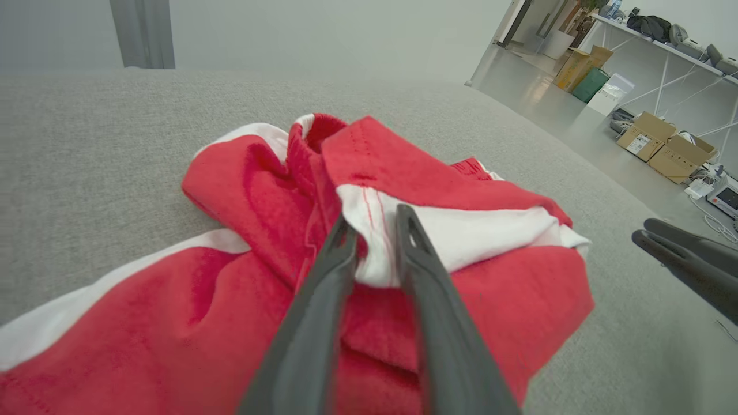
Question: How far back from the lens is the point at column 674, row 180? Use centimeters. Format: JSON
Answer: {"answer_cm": 183.1}

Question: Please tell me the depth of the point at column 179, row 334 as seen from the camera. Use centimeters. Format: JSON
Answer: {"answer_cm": 8.0}

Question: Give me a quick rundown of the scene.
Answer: A gripper is closed around or over part of a crumpled bit of fabric on a grey surface. Behind it is an indoor space with a pale floor, a long table and some stored items.

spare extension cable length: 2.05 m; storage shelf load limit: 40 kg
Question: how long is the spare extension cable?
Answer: 2.05 m

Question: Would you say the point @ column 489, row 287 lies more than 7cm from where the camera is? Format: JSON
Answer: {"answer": true}

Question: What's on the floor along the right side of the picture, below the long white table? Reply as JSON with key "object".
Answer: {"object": "cardboard boxes"}

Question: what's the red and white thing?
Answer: A crumpled piece of cloth

